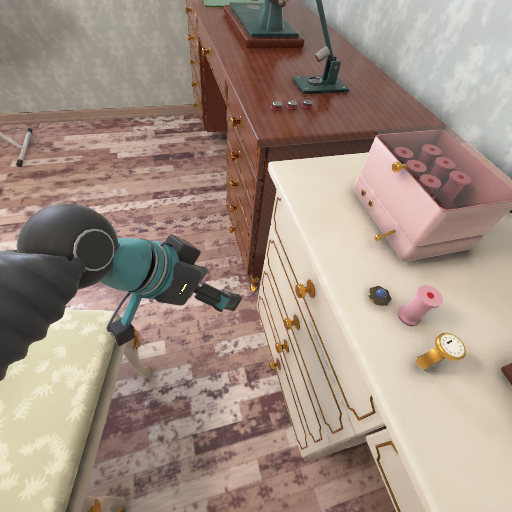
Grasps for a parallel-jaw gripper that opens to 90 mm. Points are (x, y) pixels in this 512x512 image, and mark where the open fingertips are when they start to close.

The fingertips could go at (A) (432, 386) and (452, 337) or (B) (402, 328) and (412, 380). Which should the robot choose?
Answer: A

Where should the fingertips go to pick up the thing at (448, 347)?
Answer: [[427, 334], [442, 376]]

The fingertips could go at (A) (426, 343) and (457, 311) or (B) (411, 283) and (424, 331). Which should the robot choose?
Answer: B

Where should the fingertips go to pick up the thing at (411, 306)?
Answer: [[402, 292], [435, 320]]

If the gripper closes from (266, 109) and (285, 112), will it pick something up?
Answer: No

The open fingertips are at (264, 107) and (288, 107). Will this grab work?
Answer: No

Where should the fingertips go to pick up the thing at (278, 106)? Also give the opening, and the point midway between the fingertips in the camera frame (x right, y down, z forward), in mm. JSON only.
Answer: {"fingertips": [[267, 106], [285, 108]], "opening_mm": 50, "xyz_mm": [55, -403, 820]}

